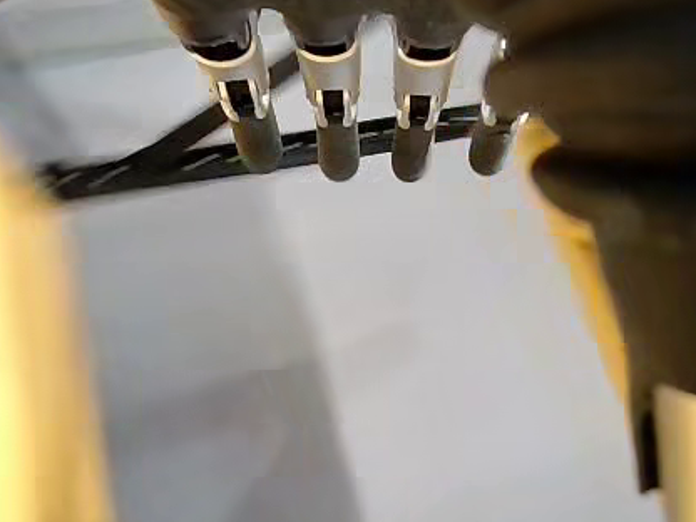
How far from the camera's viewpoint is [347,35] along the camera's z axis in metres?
0.093

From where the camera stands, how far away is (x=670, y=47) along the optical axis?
4.3 cm

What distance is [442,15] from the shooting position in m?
0.074

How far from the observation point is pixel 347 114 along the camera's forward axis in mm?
144

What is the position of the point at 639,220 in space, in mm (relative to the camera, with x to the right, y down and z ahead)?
(32, -4, 53)

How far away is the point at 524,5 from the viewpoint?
5.1cm

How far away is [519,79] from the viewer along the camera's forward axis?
0.194ft

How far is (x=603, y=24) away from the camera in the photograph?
47 millimetres

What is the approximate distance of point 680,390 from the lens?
0.200 ft

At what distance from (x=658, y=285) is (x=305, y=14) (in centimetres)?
6.4

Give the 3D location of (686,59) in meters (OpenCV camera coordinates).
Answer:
(0.030, -0.018, 0.043)

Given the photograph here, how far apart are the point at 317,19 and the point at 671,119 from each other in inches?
2.17

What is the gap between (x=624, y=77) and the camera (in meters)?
0.048

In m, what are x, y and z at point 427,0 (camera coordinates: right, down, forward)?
(0.011, -0.036, 0.069)
